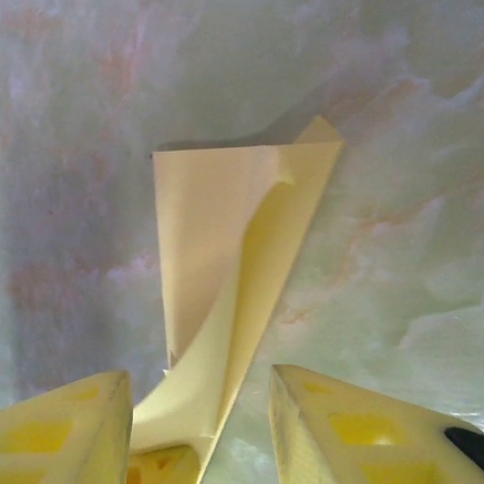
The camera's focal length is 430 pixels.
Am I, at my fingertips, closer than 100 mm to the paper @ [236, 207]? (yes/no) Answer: yes
